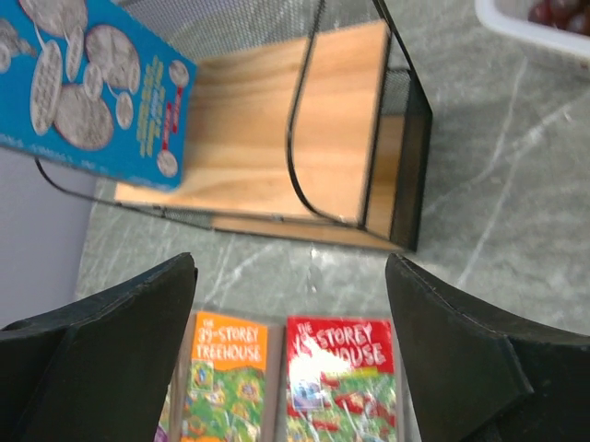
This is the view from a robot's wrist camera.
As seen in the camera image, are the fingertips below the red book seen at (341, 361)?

no

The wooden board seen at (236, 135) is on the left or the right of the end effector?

left

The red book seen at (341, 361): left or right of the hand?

right

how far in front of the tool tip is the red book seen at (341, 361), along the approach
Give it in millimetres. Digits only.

49

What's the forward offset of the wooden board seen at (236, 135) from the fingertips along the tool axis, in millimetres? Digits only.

177

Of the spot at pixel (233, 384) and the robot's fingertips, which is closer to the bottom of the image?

the spot at pixel (233, 384)

